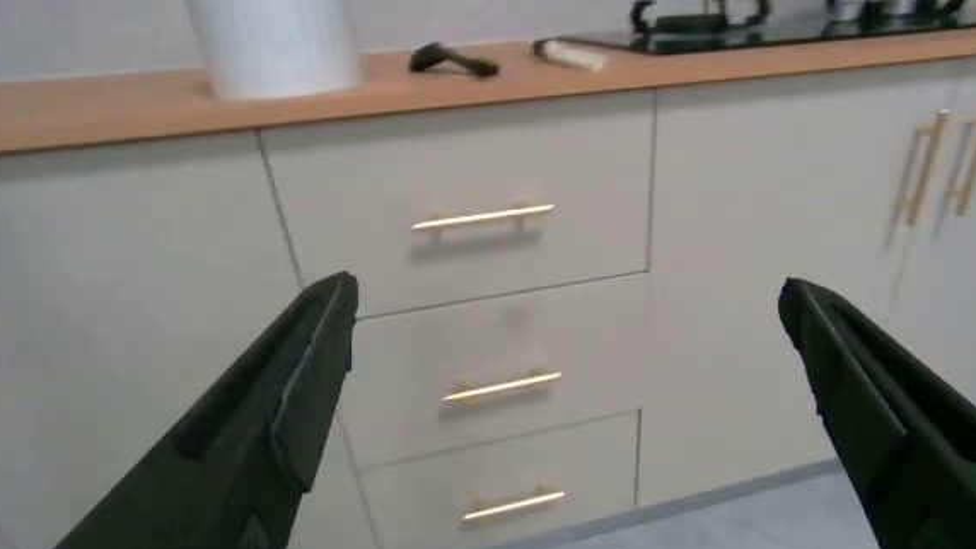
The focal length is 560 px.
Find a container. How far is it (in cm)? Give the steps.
Position in the image: (273, 41)
Endpoints: (200, 50), (359, 50)
Size in the image = 359 - 200 = 159 px
Actual size ≈ 15.0 cm
Distance from the camera = focal length * actual size / size in the image = 560 * 15.0 / 159 = 52.8 cm
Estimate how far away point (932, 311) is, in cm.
91.3
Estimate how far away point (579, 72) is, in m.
0.59
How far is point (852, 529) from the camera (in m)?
0.92
